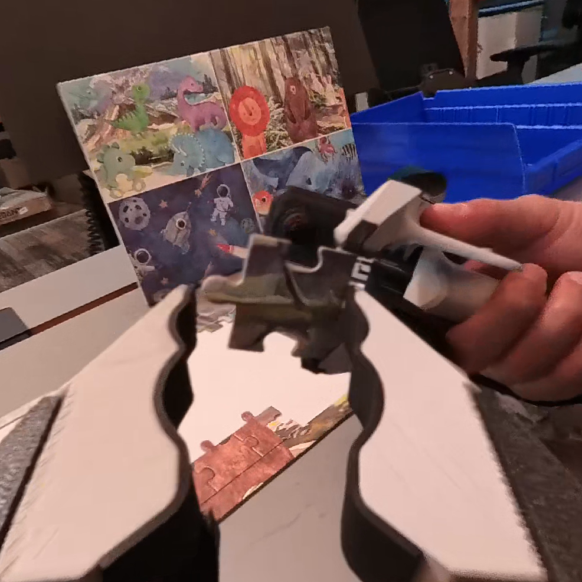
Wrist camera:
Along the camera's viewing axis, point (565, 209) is 0.226 metres out.
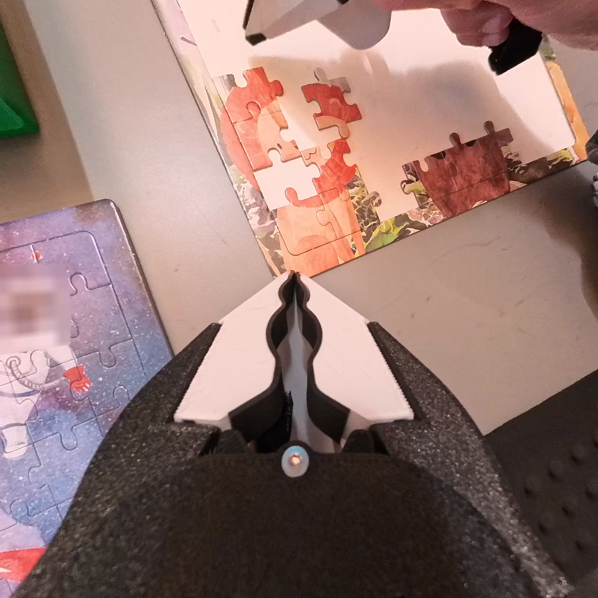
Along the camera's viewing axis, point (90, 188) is 0.138 metres out.
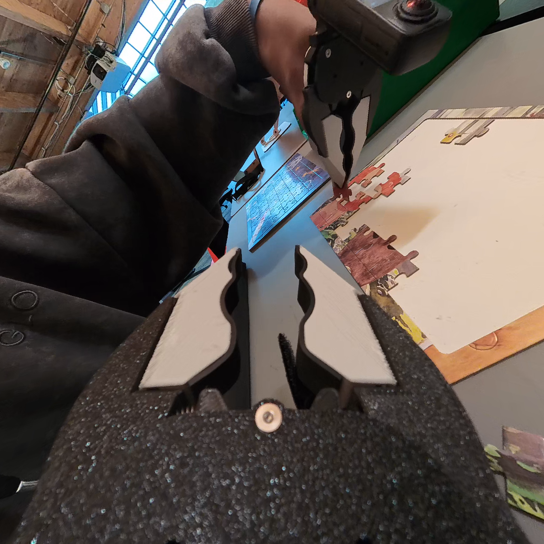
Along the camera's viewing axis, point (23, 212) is 0.262 metres out.
